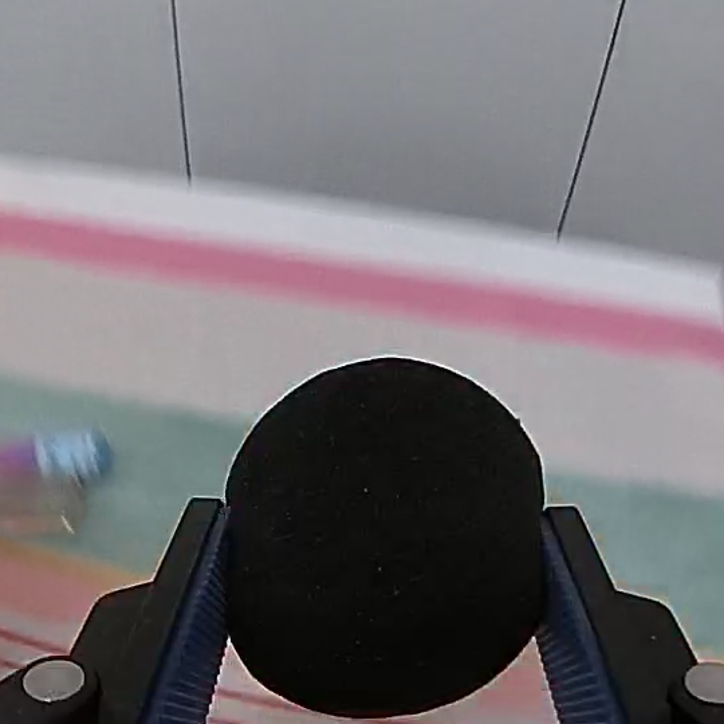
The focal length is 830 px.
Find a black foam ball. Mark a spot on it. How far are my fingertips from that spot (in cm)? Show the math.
Where the fingertips would meet: pixel (379, 541), depth ~ 12.9 cm
Black foam ball: pixel (388, 487), depth ~ 10.8 cm
Forward = object depth - fingertip depth = 10.8 - 12.9 = -2.1 cm
Right of the fingertips ~ 0.1 cm
Down from the fingertips ~ -1.4 cm
Straight-line distance = sqrt(forward**2 + right**2 + down**2) = sqrt((-2.1)**2 + 0.1**2 + (-1.4)**2) = 2.5 cm
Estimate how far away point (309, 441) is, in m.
0.11
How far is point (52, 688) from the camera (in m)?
0.07
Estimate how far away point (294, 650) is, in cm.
10.2
